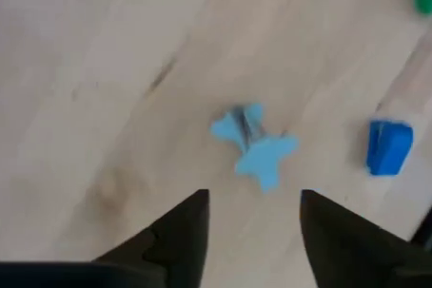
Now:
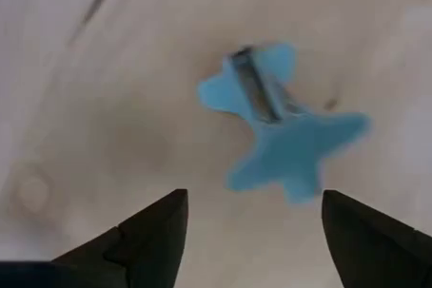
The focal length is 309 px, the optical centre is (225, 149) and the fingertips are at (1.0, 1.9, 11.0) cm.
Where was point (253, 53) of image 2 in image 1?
[244, 109]
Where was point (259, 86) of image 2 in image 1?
[246, 126]
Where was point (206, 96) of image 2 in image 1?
[216, 130]
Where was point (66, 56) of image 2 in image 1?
[138, 108]
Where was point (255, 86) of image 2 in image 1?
[244, 125]
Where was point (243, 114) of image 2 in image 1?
[236, 140]
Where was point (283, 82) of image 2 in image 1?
[257, 122]
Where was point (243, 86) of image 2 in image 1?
[237, 126]
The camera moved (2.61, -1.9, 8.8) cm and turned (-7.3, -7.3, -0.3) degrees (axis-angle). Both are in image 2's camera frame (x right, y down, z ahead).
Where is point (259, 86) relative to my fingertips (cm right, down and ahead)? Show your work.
Match in image 1: (246, 126)
Lens distortion: small
Without the rotation = (246, 126) rotated by (7.3, 7.3, 0.3) degrees = (287, 85)
Shift in x = 287 - 259 = 28 px
Pixels from centre = 287 - 225 = 62 px
Depth = (focal length * move right - pixels from centre * move ahead) / shift = (309 * 2.61 - 62 * 8.8) / 28 = (806.49 - 545.6) / 28 = 260.89 / 28 = 9.3 cm
Right of the camera = (x - centre x) * depth / focal length = (259 - 225) * 9.3 / 309 = 1.0 cm
Down from the camera = (y - centre y) * depth / focal length = (86 - 149) * 9.3 / 309 = -1.9 cm
Offset = (right, down, depth) - fingertips = (1.0, -1.9, 9.3) - (1.0, 1.9, 11.0) = (0.0, -3.8, -1.7) cm
Between the fingers? no
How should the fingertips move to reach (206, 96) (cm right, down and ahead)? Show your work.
Match in image 1: (216, 130)
Lens distortion: small
Without the rotation = (216, 130) rotated by (7.3, 7.3, 0.3) degrees = (256, 90)
Shift in x = 256 - 206 = 50 px
Pixels from centre = 256 - 225 = 31 px
Depth = (focal length * move right - pixels from centre * move ahead) / shift = (309 * 2.61 - 31 * 8.8) / 50 = (806.49 - 272.8) / 50 = 533.69 / 50 = 10.7 cm
Right of the camera = (x - centre x) * depth / focal length = (206 - 225) * 10.7 / 309 = -0.7 cm
Down from the camera = (y - centre y) * depth / focal length = (96 - 149) * 10.7 / 309 = -1.8 cm
Offset = (right, down, depth) - fingertips = (-0.7, -1.8, 10.7) - (1.0, 1.9, 11.0) = (-1.7, -3.7, -0.3) cm
Between the fingers? no
